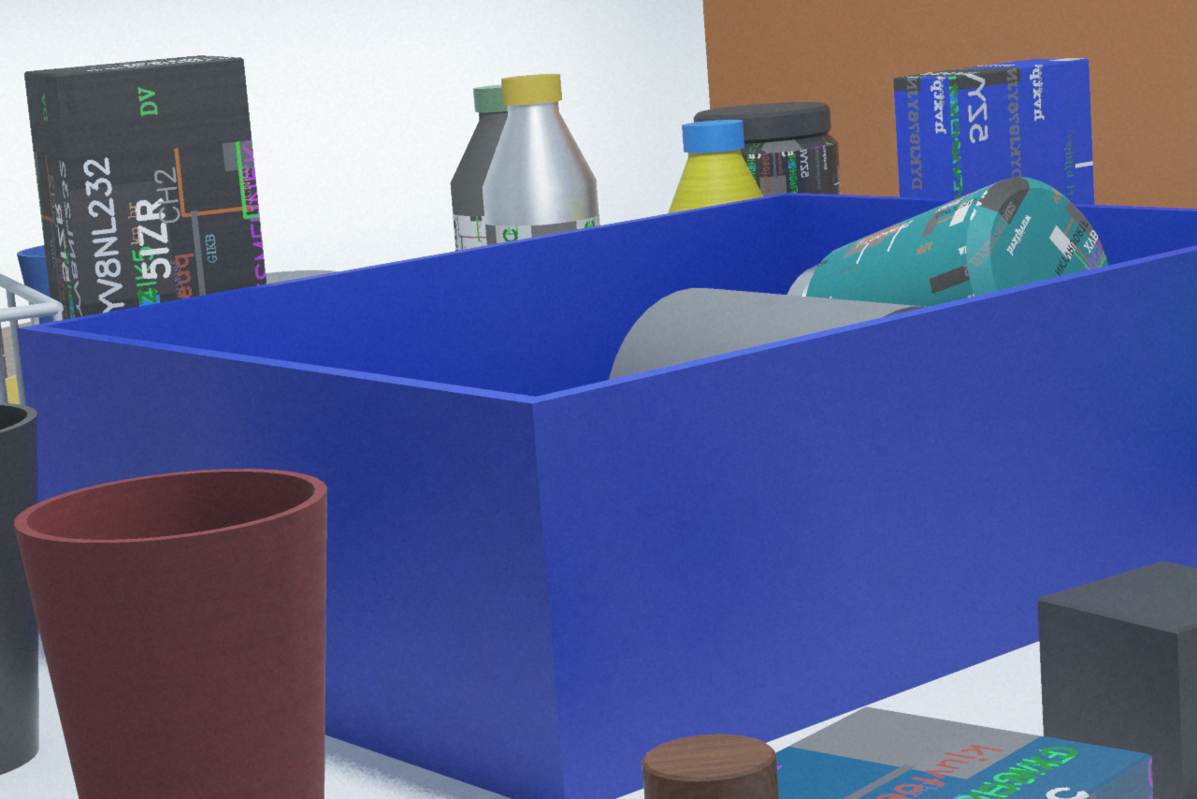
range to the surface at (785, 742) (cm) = 75.0
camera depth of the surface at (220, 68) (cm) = 96.2
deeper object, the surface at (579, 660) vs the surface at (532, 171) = surface at (532, 171)
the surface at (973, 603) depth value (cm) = 80.8
